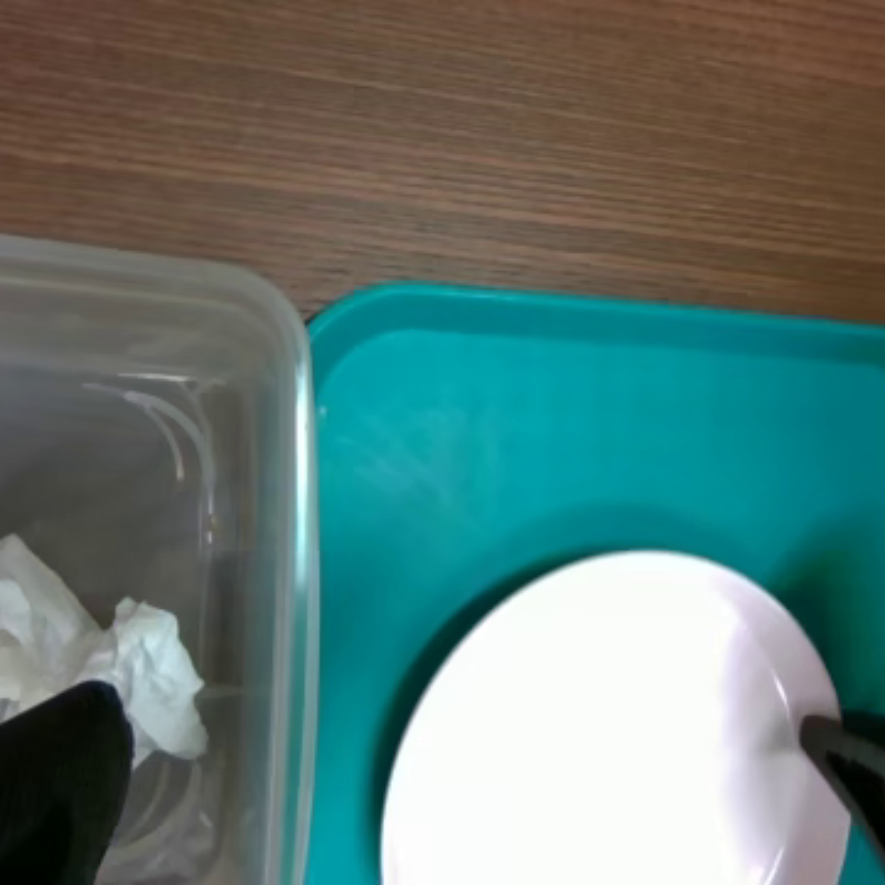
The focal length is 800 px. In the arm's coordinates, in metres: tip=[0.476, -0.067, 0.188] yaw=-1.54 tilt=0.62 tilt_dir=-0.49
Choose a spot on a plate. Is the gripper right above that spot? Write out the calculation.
Plate: at (601, 765)
Where the gripper would land: (322, 580)
Offset right in the image ~ 0.105 m
Offset up in the image ~ -0.072 m
Image right, in the arm's axes = (cos(yaw), sin(yaw)) = (cos(-1.54), sin(-1.54)) = (0.031, -1.000)
Image up, in the arm's axes = (-sin(yaw), cos(yaw)) = (1.000, 0.031)
Move = offset right * image right + offset up * image up = 0.105 * (0.031, -1.000) + (-0.072) * (1.000, 0.031) = (-0.069, -0.107) m
Target = tip + move = (0.476, -0.067) + (-0.069, -0.107) = (0.407, -0.174) m
Length of the move = sqrt((-0.069)**2 + (-0.107)**2) = 0.127 m
Lined up (within 0.02 m)? 0.127 >= 0.02, so no
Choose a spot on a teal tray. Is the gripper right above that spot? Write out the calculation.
Teal tray: at (556, 431)
Where the gripper would land: (322, 580)
Offset right in the image ~ 0.086 m
Offset up in the image ~ 0.054 m
Image right, in the arm's axes = (cos(yaw), sin(yaw)) = (cos(-1.54), sin(-1.54)) = (0.031, -1.000)
Image up, in the arm's axes = (-sin(yaw), cos(yaw)) = (1.000, 0.031)
Move = offset right * image right + offset up * image up = 0.086 * (0.031, -1.000) + 0.054 * (1.000, 0.031) = (0.057, -0.084) m
Target = tip + move = (0.476, -0.067) + (0.057, -0.084) = (0.533, -0.151) m
Length of the move = sqrt(0.057**2 + (-0.084)**2) = 0.102 m
Lined up (within 0.02 m)? 0.102 >= 0.02, so no
